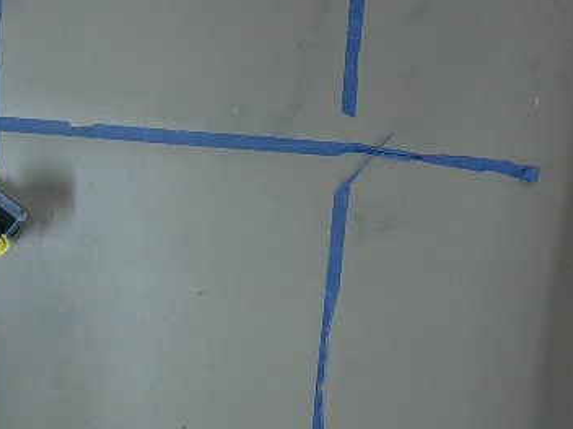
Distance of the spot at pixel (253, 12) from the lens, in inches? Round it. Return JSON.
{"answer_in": 20}
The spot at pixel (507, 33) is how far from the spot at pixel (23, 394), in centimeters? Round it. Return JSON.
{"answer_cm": 42}
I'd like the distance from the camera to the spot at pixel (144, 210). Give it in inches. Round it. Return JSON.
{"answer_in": 21}
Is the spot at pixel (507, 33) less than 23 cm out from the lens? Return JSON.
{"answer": false}
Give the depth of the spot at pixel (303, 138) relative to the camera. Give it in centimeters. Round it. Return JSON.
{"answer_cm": 52}
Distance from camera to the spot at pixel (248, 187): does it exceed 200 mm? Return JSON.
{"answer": true}
